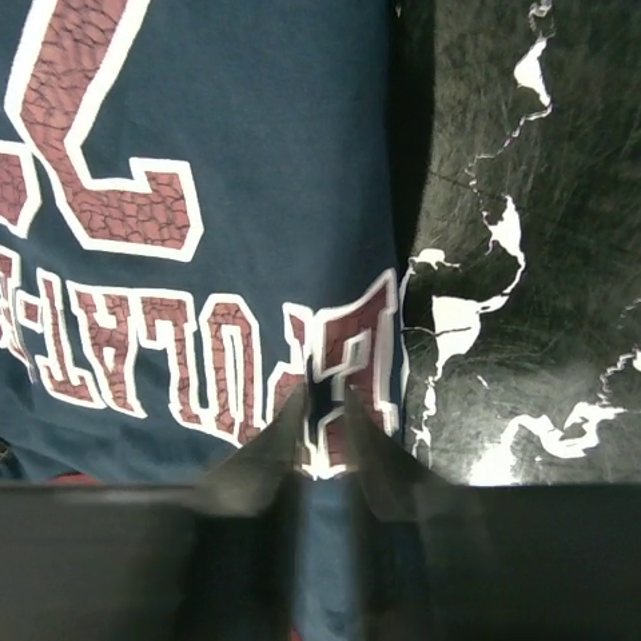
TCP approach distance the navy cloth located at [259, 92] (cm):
3.5
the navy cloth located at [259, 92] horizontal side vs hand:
left
